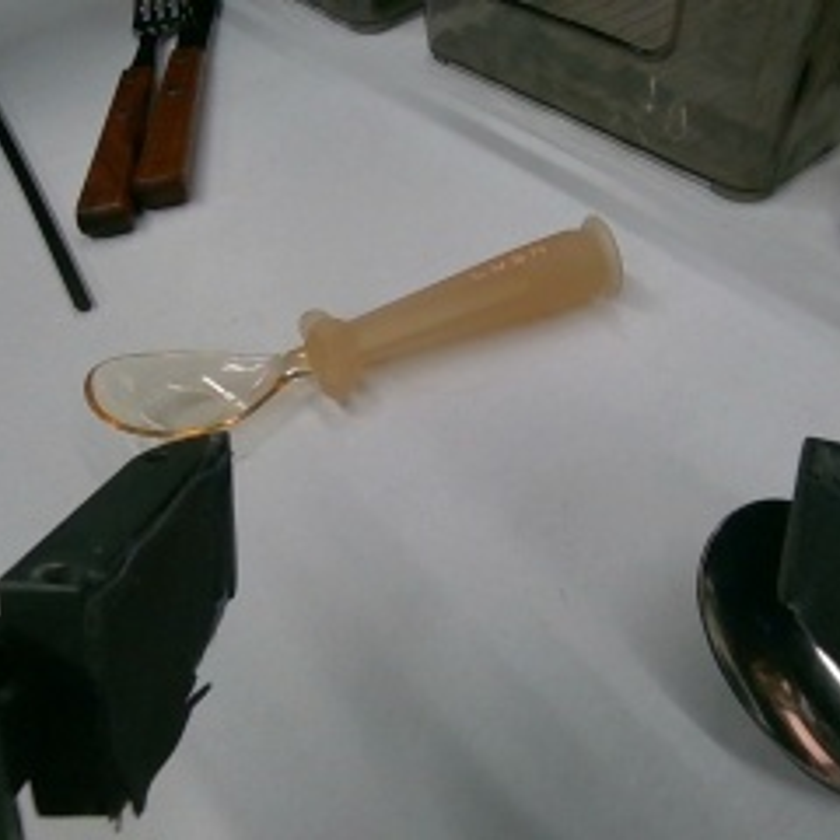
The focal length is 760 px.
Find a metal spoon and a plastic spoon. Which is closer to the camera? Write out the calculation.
Metal spoon: at (785, 680), depth ~ 11.4 cm
Plastic spoon: at (169, 393), depth ~ 18.9 cm
Compare the depths: 11.4 < 18.9
Closer: metal spoon
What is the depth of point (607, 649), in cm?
13.7
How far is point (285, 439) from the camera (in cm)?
17.6
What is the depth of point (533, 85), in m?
0.254
